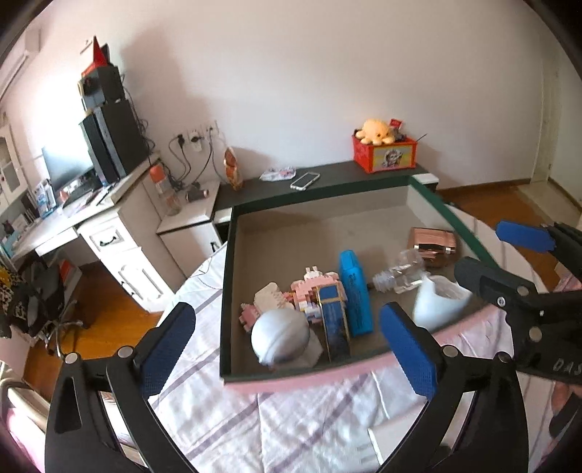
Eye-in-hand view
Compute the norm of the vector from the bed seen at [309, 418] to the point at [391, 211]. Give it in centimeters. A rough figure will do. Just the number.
31
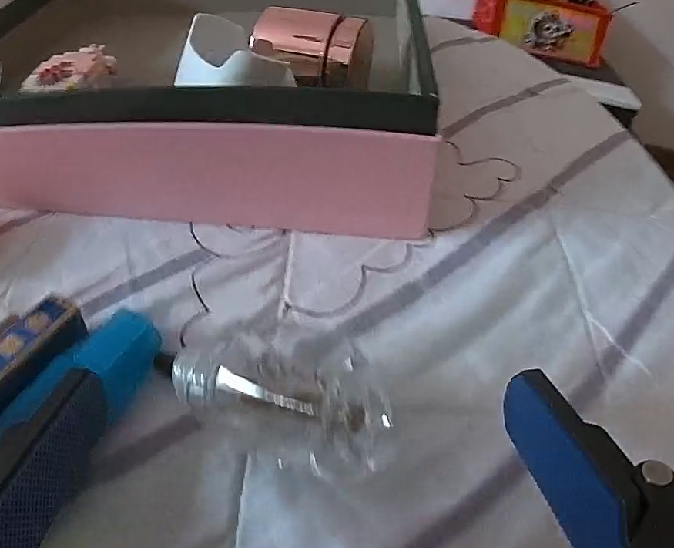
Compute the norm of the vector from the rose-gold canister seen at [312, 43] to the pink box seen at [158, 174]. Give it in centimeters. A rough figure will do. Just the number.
10
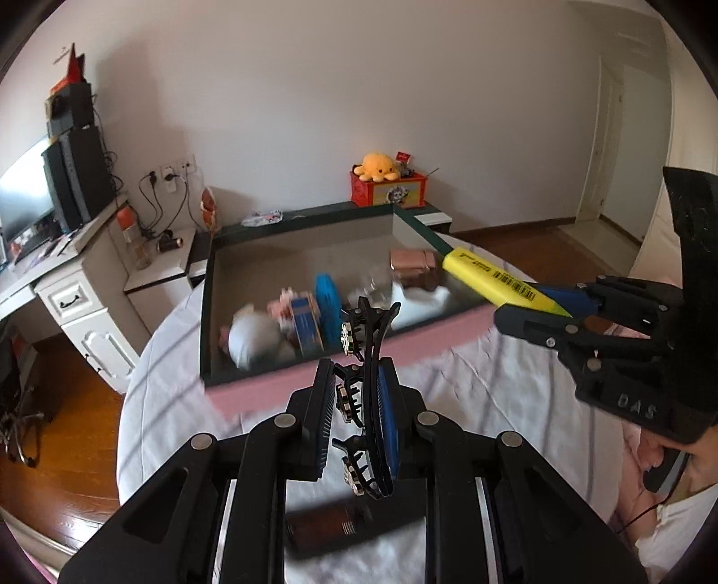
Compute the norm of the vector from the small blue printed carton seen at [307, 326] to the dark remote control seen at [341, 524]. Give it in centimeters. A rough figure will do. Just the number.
16
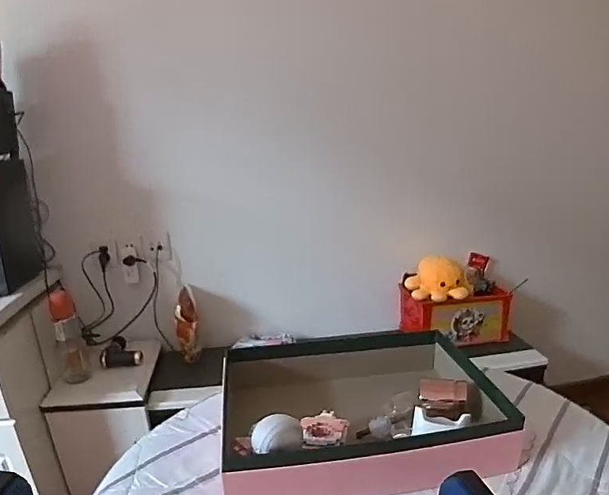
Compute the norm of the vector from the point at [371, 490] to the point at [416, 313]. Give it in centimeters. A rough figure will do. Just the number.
111
